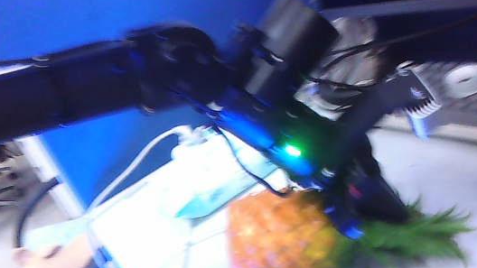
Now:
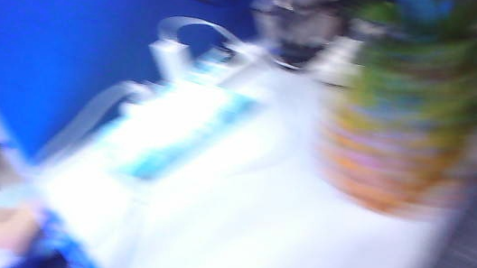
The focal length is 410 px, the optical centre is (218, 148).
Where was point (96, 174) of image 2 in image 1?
[146, 214]
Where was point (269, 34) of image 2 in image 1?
hidden
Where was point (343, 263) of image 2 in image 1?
out of view
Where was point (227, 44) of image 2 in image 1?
hidden
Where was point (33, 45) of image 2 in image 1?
hidden
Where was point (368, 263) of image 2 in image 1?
out of view
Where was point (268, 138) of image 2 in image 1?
hidden
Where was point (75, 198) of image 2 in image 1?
[127, 239]
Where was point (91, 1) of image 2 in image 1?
hidden
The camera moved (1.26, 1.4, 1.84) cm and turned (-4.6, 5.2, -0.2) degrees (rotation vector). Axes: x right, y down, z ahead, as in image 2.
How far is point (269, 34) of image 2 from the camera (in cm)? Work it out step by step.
Same point in image 1: hidden, so can't triangulate
Depth by eye ≈ 91.4 cm
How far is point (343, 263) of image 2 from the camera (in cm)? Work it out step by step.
Same point in image 1: out of view, so can't triangulate
Depth by eye ≈ 37.3 cm
